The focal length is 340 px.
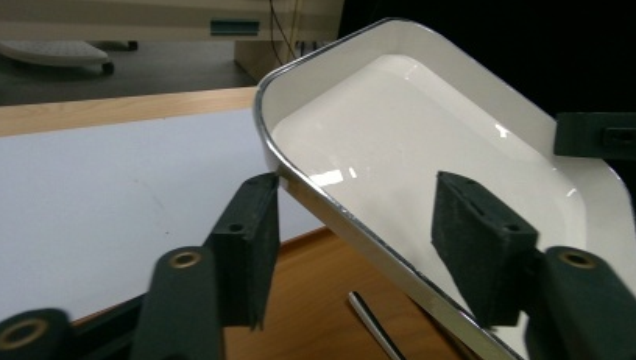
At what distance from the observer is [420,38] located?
0.203 meters

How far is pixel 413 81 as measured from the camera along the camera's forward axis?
0.201m

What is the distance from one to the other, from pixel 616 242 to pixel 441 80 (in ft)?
0.405

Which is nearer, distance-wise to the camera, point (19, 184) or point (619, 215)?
point (619, 215)

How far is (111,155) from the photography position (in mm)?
316

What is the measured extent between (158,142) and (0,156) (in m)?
0.122

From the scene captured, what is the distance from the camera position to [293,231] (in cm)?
28.8

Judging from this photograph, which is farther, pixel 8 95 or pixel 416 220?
pixel 8 95

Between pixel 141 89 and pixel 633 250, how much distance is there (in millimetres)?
1756

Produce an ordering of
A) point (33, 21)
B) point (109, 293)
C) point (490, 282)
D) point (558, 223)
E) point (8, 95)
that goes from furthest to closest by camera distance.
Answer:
point (8, 95)
point (33, 21)
point (109, 293)
point (558, 223)
point (490, 282)

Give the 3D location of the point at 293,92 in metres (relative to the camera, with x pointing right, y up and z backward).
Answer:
(-0.011, 0.039, -0.152)

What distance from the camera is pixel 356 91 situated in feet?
0.597

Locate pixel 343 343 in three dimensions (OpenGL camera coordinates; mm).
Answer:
(17, -106, -218)

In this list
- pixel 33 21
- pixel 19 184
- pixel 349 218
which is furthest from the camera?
pixel 33 21

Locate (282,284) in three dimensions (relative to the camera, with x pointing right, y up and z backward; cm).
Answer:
(-2.5, -7.5, -24.3)

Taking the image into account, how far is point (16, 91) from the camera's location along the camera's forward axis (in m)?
1.347

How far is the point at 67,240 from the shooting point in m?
0.239

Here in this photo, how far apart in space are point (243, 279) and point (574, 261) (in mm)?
65

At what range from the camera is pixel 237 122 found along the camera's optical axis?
403 millimetres

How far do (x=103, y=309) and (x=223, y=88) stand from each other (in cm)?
164.3

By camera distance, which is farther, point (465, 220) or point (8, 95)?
point (8, 95)

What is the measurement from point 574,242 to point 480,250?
0.137 m

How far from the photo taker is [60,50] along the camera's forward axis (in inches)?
57.36
